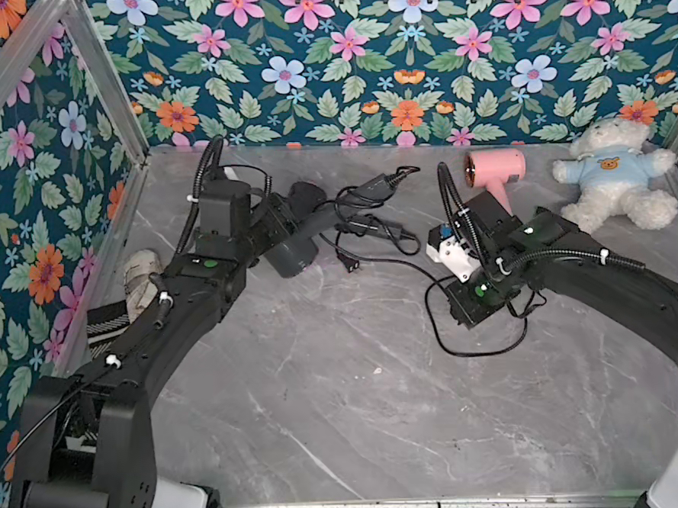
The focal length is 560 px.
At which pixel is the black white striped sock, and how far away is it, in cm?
(102, 320), 96.2 cm
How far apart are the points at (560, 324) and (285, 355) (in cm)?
47.5
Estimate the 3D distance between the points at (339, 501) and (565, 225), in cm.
51.2
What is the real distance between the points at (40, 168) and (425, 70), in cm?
71.8
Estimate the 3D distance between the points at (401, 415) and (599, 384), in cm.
32.4
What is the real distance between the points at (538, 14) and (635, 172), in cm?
35.4
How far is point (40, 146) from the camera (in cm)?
93.8
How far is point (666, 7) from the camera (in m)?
1.006
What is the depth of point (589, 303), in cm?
59.3
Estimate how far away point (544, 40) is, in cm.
106.3
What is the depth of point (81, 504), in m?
0.431
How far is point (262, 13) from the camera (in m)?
1.010
